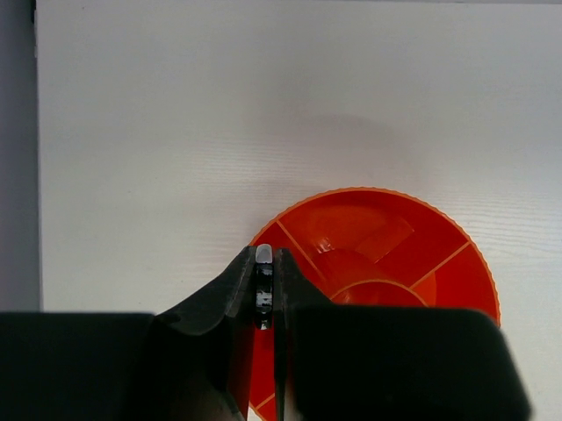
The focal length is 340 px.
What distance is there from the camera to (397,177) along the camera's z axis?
272mm

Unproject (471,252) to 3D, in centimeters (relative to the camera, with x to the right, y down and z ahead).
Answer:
(10.2, 1.9, 17.8)

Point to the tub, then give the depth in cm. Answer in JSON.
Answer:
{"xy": [387, 237], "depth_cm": 24.2}

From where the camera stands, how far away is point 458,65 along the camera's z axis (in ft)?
0.880

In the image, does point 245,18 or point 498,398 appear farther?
point 245,18

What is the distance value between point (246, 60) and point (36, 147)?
0.186 m

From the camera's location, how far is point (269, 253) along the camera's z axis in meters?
0.129

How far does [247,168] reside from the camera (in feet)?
0.891

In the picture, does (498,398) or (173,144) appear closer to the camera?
(498,398)

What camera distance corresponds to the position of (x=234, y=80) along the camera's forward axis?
10.58 inches

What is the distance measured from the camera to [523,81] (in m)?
0.269

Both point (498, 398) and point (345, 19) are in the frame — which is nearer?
point (498, 398)

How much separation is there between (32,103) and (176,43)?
128mm

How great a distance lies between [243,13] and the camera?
0.875 feet

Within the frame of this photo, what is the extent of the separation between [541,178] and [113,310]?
361 millimetres

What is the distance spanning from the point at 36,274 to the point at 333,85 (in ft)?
0.948

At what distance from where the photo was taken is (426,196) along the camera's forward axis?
0.273m

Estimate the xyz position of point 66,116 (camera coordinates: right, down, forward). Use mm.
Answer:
(-168, -79, 270)
